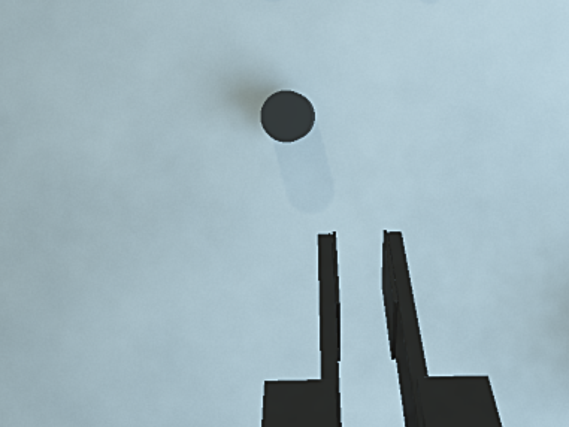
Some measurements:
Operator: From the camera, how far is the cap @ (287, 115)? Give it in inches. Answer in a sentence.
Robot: The distance from the camera to the cap @ (287, 115) is 10.4 in.
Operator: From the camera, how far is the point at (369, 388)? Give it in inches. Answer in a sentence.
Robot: The distance from the camera to the point at (369, 388) is 11.8 in.
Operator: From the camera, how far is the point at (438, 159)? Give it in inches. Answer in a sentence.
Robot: The distance from the camera to the point at (438, 159) is 11.2 in.
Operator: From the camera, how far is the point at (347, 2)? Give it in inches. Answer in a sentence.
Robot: The distance from the camera to the point at (347, 2) is 11.0 in.
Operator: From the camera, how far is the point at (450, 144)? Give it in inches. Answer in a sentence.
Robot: The distance from the camera to the point at (450, 144) is 11.1 in.
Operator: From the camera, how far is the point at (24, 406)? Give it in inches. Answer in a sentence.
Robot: The distance from the camera to the point at (24, 406) is 12.3 in.
